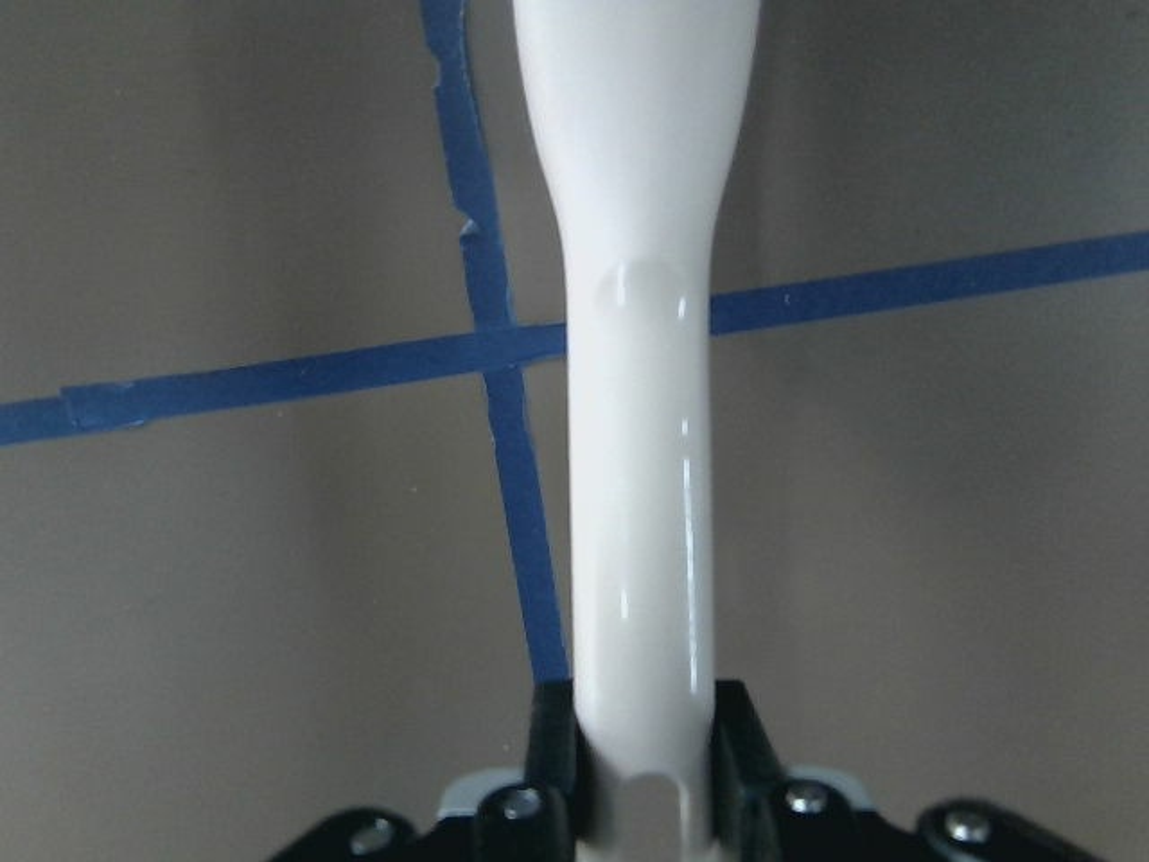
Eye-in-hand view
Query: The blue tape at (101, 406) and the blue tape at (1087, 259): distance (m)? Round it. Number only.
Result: 0.24
